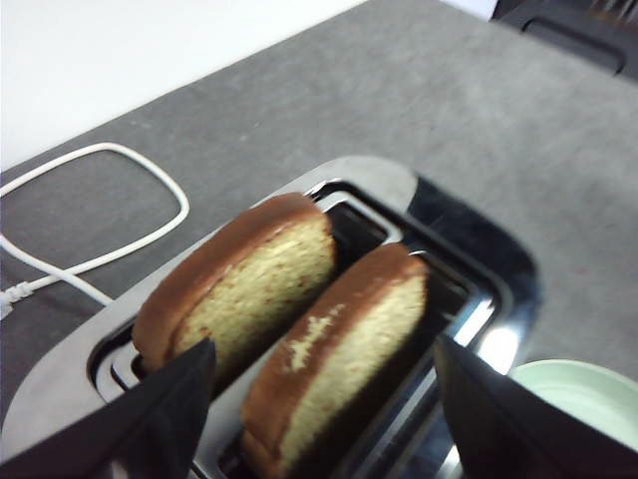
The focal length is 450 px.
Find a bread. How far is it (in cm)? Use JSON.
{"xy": [364, 316], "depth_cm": 17.1}
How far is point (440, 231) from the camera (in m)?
0.254
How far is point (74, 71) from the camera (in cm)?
49.8
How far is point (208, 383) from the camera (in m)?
0.115
